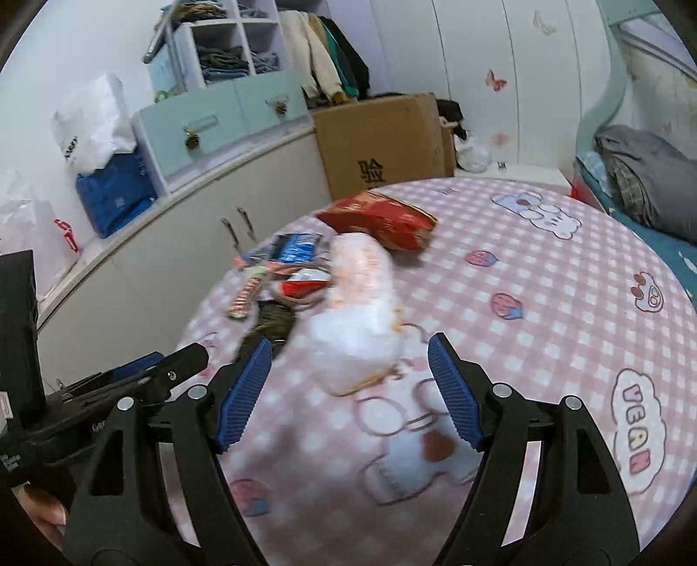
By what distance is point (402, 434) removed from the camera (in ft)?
0.44

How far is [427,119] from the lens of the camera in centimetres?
87.7

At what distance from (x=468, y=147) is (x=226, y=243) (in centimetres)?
120.9

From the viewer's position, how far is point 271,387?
0.18 metres

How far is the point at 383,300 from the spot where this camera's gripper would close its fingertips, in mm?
56

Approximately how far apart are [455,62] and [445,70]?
0.08 metres

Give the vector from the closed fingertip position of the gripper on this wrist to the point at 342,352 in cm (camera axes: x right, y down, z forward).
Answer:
(-0.6, 1.6, 3.2)

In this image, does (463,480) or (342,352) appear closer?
(463,480)

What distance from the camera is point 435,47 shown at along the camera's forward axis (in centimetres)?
106.3

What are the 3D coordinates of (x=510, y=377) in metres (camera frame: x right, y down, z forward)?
(0.106, 0.072, 0.143)

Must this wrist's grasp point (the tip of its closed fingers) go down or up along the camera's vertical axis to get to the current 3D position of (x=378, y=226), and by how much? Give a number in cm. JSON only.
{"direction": "up", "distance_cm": 7.6}

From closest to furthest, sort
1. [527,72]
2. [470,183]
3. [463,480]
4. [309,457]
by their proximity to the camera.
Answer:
[463,480]
[309,457]
[470,183]
[527,72]

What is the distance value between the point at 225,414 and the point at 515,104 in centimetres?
168.4

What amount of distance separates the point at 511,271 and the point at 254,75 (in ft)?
3.54

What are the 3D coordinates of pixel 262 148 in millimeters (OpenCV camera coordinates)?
(-305, -420, 840)

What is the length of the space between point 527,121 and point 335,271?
5.177ft

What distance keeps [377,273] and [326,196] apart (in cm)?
104.4

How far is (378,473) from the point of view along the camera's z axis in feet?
0.39

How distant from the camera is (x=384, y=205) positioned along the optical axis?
0.904ft

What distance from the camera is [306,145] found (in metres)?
1.01

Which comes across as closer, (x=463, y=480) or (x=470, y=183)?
(x=463, y=480)

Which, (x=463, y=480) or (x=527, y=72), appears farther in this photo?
(x=527, y=72)

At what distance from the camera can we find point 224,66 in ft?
2.28

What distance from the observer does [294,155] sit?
965mm

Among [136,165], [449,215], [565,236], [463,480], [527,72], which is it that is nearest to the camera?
[463,480]

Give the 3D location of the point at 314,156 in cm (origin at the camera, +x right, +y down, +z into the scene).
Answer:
(-14.8, -47.2, 106.3)

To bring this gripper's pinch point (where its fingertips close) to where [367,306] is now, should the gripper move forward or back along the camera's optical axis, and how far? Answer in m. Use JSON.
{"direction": "forward", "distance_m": 0.047}
